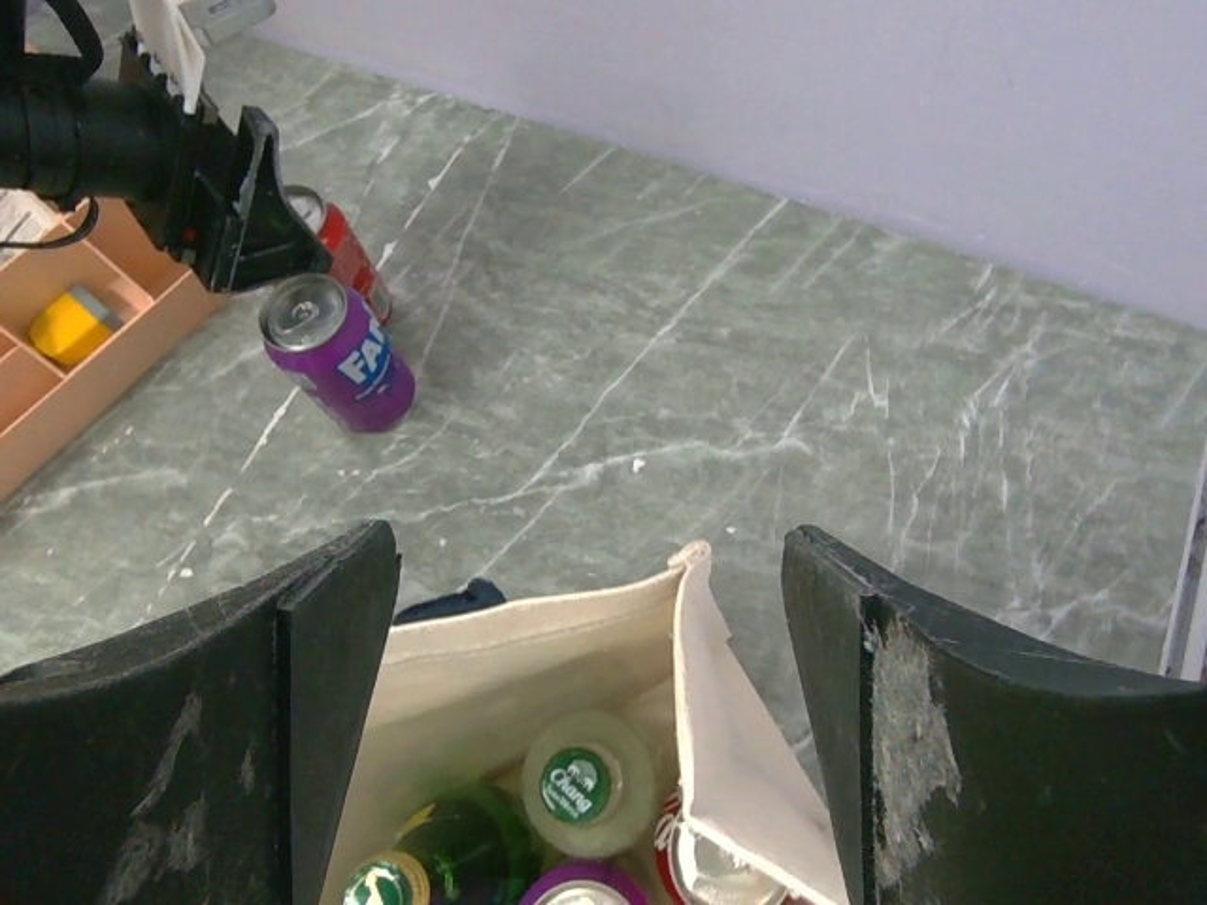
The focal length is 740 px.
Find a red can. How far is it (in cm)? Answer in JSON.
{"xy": [321, 215], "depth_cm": 46.8}
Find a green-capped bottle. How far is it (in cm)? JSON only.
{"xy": [589, 768], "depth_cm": 28.1}
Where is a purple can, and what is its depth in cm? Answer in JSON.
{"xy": [325, 338], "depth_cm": 43.1}
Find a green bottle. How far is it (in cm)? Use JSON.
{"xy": [466, 847], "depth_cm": 31.6}
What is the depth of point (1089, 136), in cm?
43.8
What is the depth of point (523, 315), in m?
0.562
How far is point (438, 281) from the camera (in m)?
0.580
